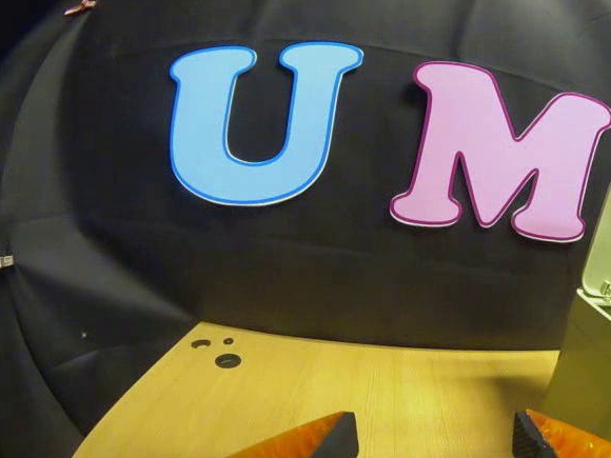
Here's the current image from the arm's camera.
> depth check: the point at (267, 377) vs the light wooden tabletop @ (413, 406), which is farther
The point at (267, 377) is further away.
> what depth is the point at (212, 384) at
Round it.
The point at (212, 384) sits about 21 inches away.
> What is the depth value of the point at (273, 332)? Round it.
That's 27 inches.
> Please tell me whether the point at (513, 146) or the point at (258, 290) is farther from the camera.
The point at (258, 290) is farther.
> Would you say the point at (315, 146) sits under 8 inches away from the camera?
No
> Would the point at (446, 379) be more than 9.9 inches from the camera in this shot?
Yes
